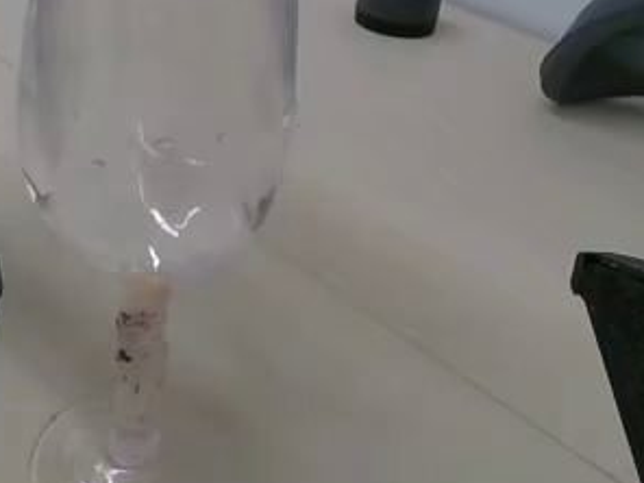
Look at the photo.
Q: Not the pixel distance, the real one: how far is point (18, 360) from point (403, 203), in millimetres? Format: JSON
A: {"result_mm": 214}
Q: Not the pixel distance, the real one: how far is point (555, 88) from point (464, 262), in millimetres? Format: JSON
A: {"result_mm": 181}
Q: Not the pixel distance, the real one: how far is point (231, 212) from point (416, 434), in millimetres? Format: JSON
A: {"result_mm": 147}
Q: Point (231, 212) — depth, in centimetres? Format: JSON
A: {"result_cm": 19.3}
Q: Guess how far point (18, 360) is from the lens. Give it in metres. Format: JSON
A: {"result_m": 0.294}
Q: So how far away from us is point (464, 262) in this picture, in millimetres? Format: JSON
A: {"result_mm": 401}
